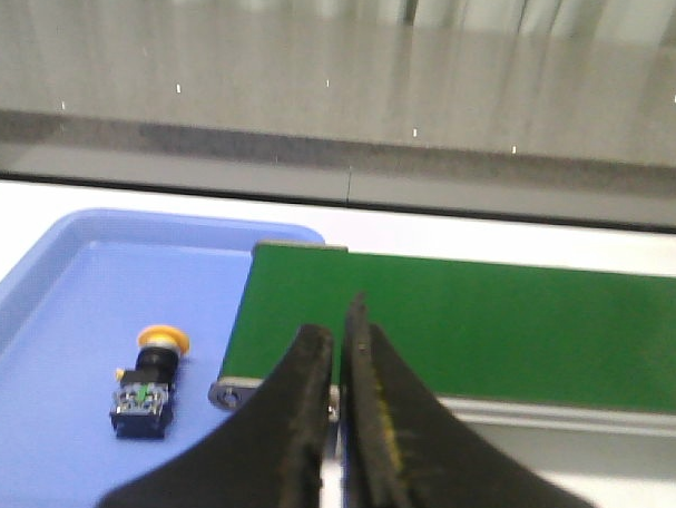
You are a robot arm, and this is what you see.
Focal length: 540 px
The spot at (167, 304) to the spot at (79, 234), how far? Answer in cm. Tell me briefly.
Around 13.0 cm, point to point.
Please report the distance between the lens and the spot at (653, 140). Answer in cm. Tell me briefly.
65.9 cm.
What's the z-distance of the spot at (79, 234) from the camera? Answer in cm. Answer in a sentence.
The camera is 53.7 cm from the spot at (79, 234).
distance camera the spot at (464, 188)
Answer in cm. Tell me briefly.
Around 62.7 cm.
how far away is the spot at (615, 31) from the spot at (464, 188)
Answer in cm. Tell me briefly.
~73.5 cm
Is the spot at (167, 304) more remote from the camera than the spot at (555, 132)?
No
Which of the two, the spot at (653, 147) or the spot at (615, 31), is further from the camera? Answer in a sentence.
The spot at (615, 31) is deeper.
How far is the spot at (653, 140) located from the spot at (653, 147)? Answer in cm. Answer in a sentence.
I get 2.3 cm.
